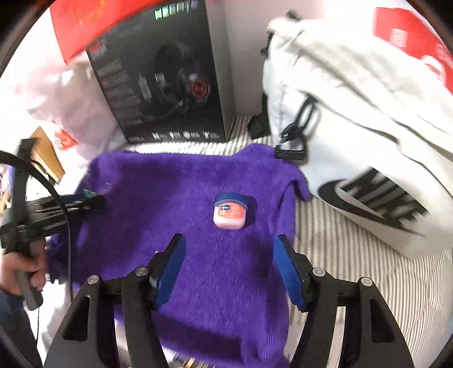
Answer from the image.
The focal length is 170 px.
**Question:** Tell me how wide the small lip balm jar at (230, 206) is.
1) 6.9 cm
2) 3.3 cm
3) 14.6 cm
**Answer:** 2)

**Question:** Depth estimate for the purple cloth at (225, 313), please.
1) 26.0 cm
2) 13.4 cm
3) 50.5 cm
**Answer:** 2)

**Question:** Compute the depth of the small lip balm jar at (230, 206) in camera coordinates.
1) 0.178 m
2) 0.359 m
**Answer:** 1)

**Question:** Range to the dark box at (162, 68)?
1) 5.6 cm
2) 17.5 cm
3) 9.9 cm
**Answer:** 2)

